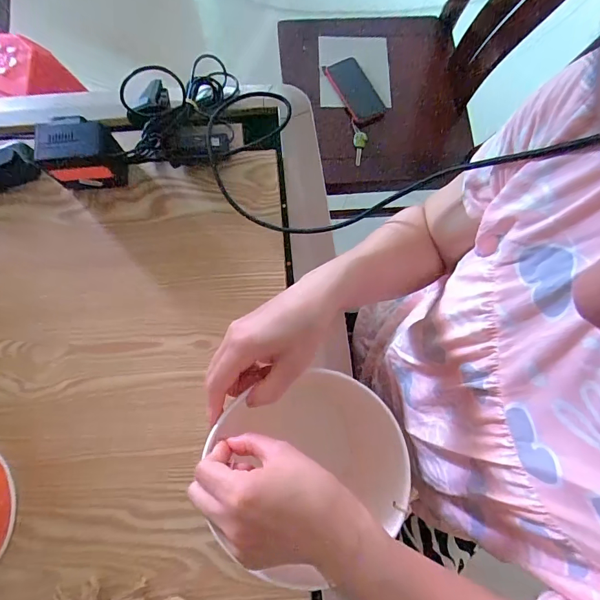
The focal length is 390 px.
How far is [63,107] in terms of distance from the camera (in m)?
0.549

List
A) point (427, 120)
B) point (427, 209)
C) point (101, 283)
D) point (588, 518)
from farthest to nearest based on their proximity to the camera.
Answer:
point (427, 120), point (101, 283), point (427, 209), point (588, 518)

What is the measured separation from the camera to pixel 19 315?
0.472 m

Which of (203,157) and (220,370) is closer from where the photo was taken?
(220,370)

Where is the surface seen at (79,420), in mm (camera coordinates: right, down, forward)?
(-252, 138, 452)

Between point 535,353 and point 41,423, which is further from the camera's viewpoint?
point 41,423

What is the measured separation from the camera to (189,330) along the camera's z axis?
1.538 feet

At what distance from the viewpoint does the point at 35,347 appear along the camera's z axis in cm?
46.3

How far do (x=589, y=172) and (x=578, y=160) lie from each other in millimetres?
11

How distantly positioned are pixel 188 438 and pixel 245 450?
16.8 centimetres

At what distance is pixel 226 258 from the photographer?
1.610ft

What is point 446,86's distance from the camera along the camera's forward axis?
872 millimetres

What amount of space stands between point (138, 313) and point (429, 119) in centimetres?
77.7

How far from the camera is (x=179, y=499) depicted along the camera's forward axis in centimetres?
42.7

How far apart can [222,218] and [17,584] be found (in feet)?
1.488

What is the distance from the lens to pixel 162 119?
0.475m

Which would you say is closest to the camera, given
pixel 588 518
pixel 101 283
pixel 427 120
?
pixel 588 518

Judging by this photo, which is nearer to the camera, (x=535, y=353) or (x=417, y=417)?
(x=535, y=353)

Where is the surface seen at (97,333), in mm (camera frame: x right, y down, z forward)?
(-239, 40, 466)

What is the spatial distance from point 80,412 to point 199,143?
0.349 metres

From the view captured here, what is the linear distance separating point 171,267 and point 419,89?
0.742 metres

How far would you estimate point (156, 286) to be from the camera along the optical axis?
1.575ft

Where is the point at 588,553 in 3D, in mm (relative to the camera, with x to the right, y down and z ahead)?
(189, 166, 257)
